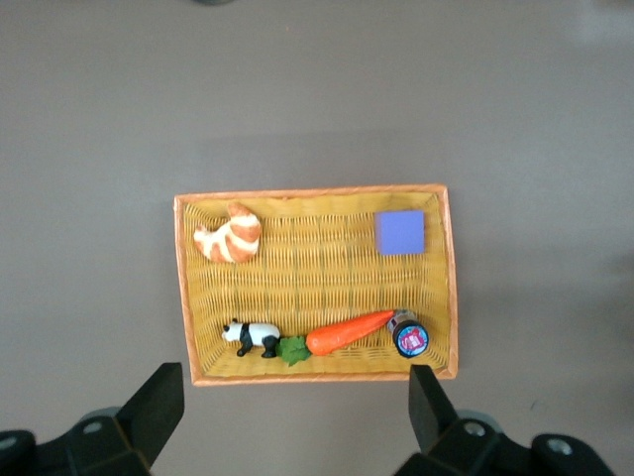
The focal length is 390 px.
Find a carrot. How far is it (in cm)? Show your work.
Position in the image: (331, 337)
Edges: (307, 346), (389, 319)
Span in pixels = sqrt((389 - 307)**2 + (346 - 319)**2) = 86 px
Actual span ~ 13.3 cm
Distance from the camera = focal length * actual span / span in pixels = 390 * 13.3 / 86 = 60.3 cm
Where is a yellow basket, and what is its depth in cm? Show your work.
Position in the image: (318, 273)
Edges: (180, 290), (454, 280)
Span in pixels = sqrt((454 - 180)**2 + (290 - 280)**2) = 274 px
Actual span ~ 39.9 cm
Distance from the camera = focal length * actual span / span in pixels = 390 * 39.9 / 274 = 56.8 cm
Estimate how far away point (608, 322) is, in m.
0.61
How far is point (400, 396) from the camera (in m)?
0.63
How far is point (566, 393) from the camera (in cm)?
62.2
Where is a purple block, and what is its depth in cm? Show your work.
Position in the image: (399, 230)
Edges: (375, 232), (423, 232)
Span in pixels = 423 - 375 = 48 px
Actual span ~ 6.7 cm
Distance from the camera = focal length * actual span / span in pixels = 390 * 6.7 / 48 = 54.4 cm
